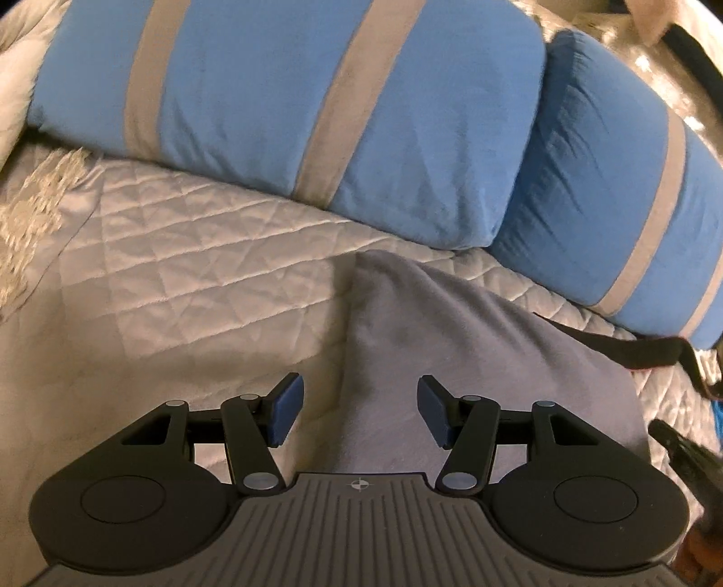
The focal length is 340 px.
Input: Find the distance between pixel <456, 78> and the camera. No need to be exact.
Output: 25 centimetres
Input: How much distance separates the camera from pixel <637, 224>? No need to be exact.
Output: 30 centimetres
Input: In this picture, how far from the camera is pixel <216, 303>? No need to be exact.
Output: 24 centimetres
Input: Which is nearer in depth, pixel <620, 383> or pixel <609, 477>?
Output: pixel <609, 477>
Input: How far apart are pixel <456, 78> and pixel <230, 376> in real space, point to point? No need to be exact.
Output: 32 centimetres
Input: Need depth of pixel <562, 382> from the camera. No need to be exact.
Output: 22 centimetres
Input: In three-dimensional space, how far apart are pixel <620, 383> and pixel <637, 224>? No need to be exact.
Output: 20 centimetres
